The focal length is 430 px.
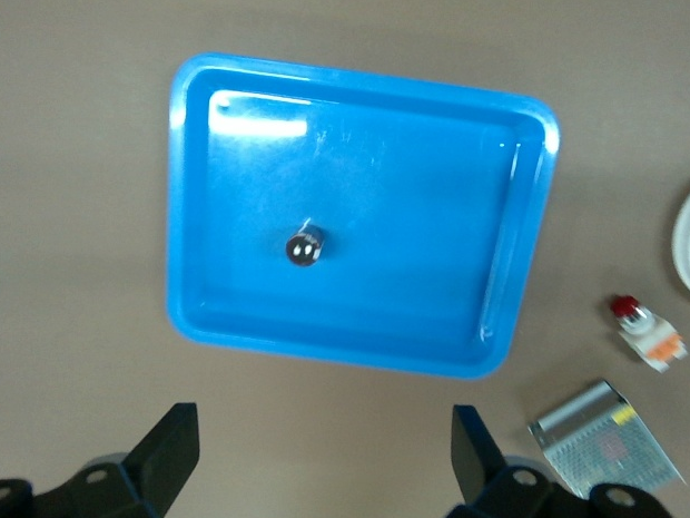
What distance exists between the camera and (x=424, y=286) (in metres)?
0.430

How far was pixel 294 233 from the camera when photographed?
420mm

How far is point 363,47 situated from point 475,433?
34.6 cm

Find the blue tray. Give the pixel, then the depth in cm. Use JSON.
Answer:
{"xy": [358, 85], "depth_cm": 35.8}

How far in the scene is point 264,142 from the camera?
15.73 inches

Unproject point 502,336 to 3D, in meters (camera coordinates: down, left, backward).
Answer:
(0.075, -0.152, -0.411)

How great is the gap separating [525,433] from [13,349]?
563 millimetres

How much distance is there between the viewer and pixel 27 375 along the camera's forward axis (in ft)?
1.539

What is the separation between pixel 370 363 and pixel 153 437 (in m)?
0.314

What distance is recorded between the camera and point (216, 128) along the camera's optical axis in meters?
0.398

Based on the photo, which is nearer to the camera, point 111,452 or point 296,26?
point 296,26

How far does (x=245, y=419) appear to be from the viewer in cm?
47.5

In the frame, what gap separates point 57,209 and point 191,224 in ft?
0.454

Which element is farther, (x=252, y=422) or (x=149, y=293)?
(x=252, y=422)

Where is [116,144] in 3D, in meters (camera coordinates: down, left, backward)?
(-0.107, 0.213, -0.405)

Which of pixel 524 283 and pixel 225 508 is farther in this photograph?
pixel 225 508

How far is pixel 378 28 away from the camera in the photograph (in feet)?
1.225

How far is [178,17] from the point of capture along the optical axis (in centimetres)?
37.7
